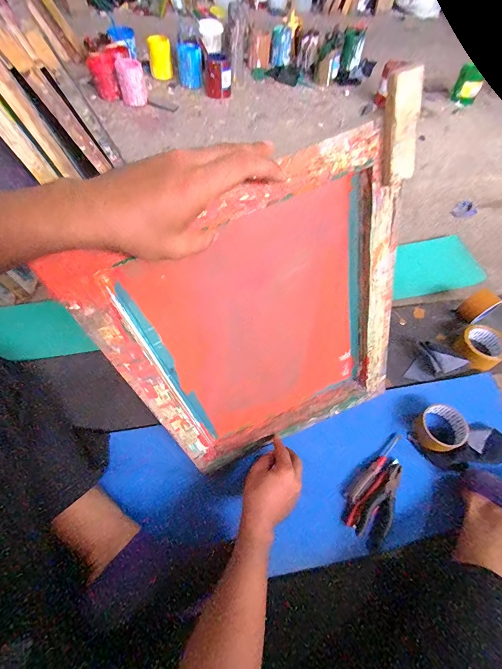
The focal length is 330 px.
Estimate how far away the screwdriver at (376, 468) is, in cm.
62.9
